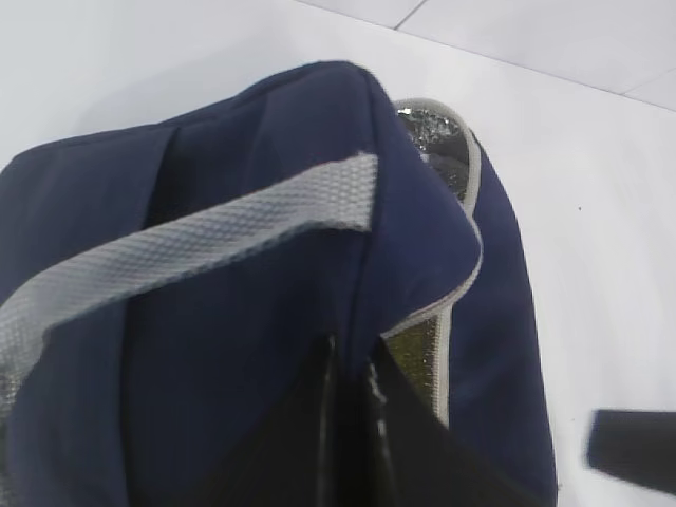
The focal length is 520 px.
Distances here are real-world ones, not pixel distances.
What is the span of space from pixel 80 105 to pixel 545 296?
45.2cm

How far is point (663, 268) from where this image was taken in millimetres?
672

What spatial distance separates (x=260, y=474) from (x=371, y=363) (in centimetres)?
3.8

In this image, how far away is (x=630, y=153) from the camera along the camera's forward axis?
27.56 inches

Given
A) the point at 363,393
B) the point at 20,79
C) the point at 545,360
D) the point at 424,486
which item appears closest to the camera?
the point at 424,486

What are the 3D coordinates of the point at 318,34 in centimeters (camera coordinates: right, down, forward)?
(-1.8, -17.8, 45.9)

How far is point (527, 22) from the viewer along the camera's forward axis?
52.5 centimetres

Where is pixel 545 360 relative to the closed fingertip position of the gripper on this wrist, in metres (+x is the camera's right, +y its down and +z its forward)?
(0.200, 0.087, 0.393)

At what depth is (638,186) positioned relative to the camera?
69.1 centimetres

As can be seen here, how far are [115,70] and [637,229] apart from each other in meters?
0.621

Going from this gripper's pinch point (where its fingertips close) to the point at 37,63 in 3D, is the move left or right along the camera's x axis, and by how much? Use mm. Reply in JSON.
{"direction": "left", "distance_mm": 192}

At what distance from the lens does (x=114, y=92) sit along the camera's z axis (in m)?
0.351

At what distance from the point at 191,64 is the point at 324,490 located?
0.375 meters

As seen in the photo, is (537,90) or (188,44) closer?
(188,44)

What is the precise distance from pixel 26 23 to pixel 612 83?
0.657 metres

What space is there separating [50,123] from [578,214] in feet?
1.753

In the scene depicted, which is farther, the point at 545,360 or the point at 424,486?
the point at 545,360

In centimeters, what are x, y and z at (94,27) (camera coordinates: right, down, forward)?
(-16.5, -14.1, 35.5)

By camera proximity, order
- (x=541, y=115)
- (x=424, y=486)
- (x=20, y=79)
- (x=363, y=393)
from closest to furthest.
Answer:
(x=424, y=486) → (x=363, y=393) → (x=20, y=79) → (x=541, y=115)

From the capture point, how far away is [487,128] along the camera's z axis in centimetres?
55.3

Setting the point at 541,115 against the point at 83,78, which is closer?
the point at 83,78

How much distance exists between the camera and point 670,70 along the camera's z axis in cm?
66.4

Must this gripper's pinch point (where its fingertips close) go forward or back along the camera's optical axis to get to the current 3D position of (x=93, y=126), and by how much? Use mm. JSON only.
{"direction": "forward", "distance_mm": 218}

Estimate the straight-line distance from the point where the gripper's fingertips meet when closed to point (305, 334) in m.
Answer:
0.017

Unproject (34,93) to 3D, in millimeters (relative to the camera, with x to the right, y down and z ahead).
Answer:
(-188, -88, 324)

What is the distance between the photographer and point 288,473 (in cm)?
6.7

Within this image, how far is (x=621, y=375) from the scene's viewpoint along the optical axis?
0.569 m
